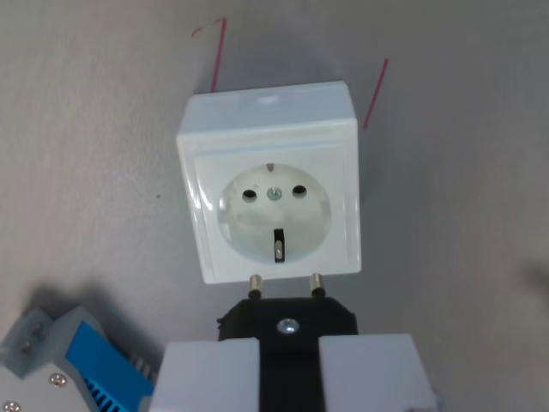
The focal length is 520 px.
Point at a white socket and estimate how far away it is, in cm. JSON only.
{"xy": [269, 156], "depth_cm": 17.1}
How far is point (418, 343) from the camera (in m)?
0.276
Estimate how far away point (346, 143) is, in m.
0.172
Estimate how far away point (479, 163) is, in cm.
22.8
